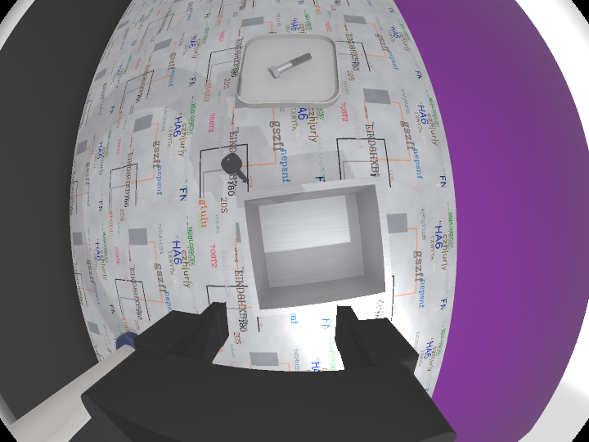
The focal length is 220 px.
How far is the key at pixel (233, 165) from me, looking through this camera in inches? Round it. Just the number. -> 11
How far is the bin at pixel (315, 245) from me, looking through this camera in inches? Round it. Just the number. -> 11
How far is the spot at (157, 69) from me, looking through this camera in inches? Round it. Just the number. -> 11
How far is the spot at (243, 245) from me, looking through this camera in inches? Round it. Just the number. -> 8
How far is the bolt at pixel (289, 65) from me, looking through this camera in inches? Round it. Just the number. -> 10
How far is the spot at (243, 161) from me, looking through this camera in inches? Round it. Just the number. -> 11
